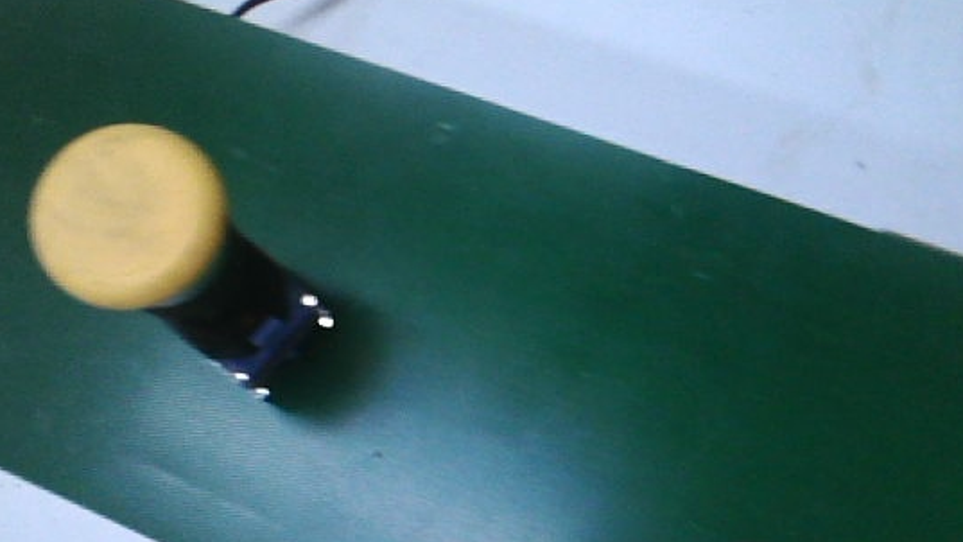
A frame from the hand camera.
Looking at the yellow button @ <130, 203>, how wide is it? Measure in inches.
1.4 in
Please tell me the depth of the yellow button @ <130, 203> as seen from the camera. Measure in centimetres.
16.2 cm
